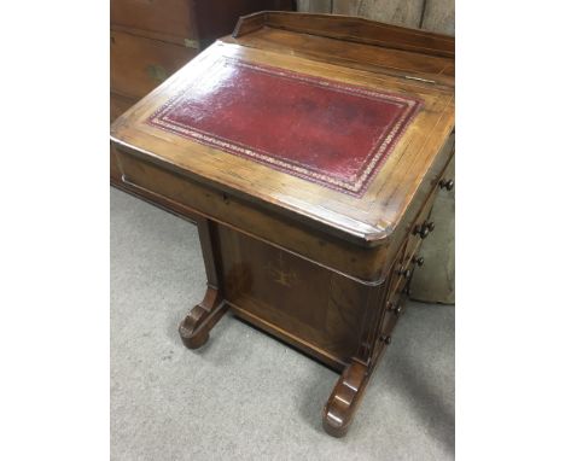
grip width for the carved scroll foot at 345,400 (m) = 0.06
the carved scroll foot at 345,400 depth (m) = 1.35
